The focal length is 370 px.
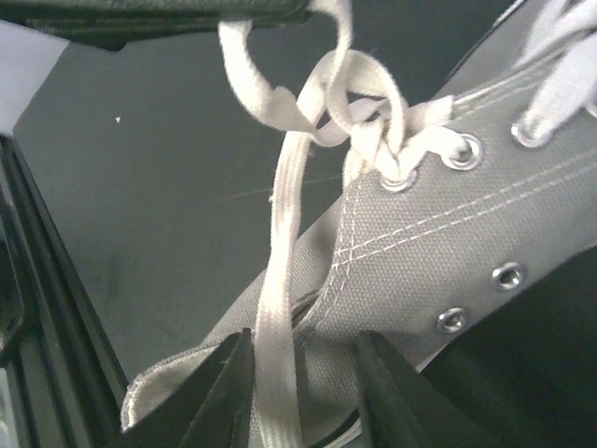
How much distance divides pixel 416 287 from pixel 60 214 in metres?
0.344

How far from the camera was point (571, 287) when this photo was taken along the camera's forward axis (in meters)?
0.118

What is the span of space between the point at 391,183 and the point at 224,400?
2.50 inches

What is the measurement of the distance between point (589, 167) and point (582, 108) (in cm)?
1.4

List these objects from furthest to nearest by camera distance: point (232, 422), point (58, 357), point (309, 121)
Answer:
point (58, 357) → point (309, 121) → point (232, 422)

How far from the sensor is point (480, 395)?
0.121 m

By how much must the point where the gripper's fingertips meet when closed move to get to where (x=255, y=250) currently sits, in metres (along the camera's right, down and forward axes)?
(-0.024, -0.020, 0.098)

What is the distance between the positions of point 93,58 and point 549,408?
0.503 metres

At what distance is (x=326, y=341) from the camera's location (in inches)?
3.55

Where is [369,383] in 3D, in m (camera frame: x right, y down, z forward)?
(0.017, 0.035, 0.080)

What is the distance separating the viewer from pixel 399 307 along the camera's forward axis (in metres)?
0.090

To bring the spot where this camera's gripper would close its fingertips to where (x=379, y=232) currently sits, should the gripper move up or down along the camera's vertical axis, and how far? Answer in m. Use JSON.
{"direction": "up", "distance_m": 0.031}

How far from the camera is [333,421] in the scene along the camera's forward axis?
3.85 inches

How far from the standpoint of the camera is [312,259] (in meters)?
0.111

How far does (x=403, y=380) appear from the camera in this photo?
66 millimetres

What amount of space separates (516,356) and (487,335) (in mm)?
10

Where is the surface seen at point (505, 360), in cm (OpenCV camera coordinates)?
(7.0, 4.5, 12.1)

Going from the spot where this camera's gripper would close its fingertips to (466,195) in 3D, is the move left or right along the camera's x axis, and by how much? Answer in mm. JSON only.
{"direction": "right", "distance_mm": 39}

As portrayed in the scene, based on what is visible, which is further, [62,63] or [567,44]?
[62,63]

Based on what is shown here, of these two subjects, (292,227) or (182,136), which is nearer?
(292,227)

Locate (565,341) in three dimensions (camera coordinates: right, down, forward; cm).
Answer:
(8.6, 3.7, 11.4)

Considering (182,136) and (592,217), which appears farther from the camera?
(182,136)

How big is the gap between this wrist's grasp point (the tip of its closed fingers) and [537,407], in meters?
0.079

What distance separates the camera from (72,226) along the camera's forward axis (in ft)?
1.015

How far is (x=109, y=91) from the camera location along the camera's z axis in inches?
14.23

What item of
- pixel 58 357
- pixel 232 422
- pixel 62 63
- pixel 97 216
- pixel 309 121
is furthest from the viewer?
pixel 62 63

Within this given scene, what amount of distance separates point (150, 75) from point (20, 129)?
0.277m
